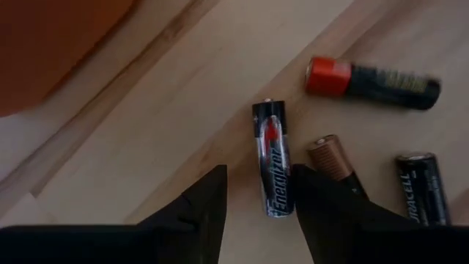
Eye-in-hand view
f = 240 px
### Sideways and up-down adjustment to point the claw at the black battery at (272, 168)? No need to be exact. Reply in plain English.
Needs 6 mm right and 7 mm up to point at the black battery at (272, 168).

### How far off is the black battery at (272, 168) from whoever took this picture? No need to be exact. Tell me briefly.
Depth: 102 mm.

